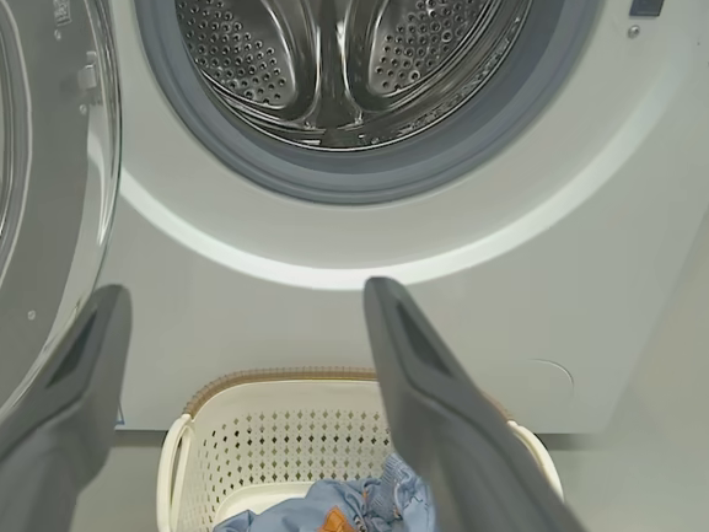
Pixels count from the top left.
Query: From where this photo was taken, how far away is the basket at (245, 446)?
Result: 57.0cm
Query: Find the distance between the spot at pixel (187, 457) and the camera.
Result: 48.3cm
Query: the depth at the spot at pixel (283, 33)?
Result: 45.5cm
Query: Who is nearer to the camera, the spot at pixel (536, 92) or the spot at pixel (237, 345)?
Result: The spot at pixel (536, 92)
